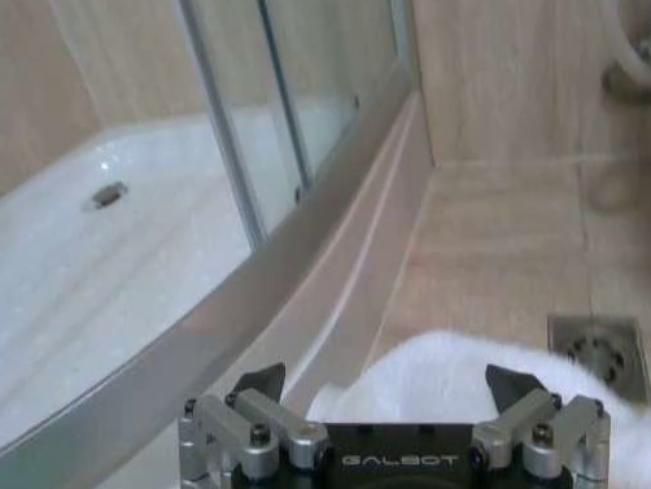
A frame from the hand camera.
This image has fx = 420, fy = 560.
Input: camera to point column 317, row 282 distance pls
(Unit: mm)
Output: I'd estimate 481 mm.
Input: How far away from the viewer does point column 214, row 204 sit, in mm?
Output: The depth is 775 mm.
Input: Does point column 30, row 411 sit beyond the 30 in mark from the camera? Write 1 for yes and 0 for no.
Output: 0
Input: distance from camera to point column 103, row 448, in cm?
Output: Depth: 38.1 cm.
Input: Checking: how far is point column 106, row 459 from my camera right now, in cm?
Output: Depth: 38.3 cm.
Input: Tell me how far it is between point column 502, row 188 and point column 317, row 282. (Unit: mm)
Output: 407 mm or so.
